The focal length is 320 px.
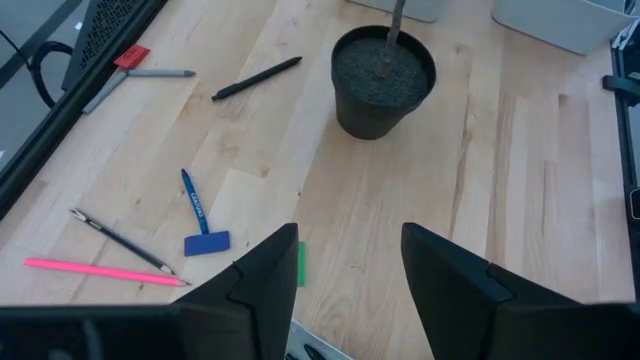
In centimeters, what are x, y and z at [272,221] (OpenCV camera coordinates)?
(-5.9, 4.5, 38.3)

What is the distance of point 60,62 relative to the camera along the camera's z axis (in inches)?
52.73

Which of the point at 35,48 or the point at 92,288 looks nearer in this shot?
the point at 92,288

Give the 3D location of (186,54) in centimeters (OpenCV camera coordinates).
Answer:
(-19.8, -18.8, 46.8)

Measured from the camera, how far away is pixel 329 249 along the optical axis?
376 millimetres

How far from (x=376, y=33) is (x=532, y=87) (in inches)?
11.60

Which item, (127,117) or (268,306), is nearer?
(268,306)

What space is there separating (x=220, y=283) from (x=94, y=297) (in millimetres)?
356

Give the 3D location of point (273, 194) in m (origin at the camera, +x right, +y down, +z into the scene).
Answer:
(-0.060, 0.014, 0.396)

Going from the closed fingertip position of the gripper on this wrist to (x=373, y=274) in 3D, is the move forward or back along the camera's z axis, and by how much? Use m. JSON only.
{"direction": "forward", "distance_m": 0.259}

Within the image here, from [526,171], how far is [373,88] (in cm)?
25.6

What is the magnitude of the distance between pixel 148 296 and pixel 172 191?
119 millimetres

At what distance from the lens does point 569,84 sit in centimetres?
51.9

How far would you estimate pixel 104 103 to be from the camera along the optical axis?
1.387 feet

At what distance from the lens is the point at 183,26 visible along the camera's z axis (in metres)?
0.490

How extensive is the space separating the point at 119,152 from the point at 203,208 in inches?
5.17

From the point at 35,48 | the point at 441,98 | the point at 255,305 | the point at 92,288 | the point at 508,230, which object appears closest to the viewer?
the point at 255,305

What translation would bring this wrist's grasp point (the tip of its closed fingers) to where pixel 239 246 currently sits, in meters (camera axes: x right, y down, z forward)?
(-0.104, 0.053, 0.258)

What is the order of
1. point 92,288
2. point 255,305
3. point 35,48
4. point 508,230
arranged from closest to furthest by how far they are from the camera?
point 255,305
point 92,288
point 508,230
point 35,48

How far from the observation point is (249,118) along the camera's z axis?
435 millimetres

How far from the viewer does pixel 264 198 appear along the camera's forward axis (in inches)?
15.46

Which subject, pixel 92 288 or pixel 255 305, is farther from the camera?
pixel 92 288

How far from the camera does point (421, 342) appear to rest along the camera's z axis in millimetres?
345

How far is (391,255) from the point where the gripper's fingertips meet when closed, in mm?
287

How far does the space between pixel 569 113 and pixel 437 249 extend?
55.5 cm

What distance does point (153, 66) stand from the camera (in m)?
0.454

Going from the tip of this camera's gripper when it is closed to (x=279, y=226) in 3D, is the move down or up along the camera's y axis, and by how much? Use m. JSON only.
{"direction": "down", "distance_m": 0.032}
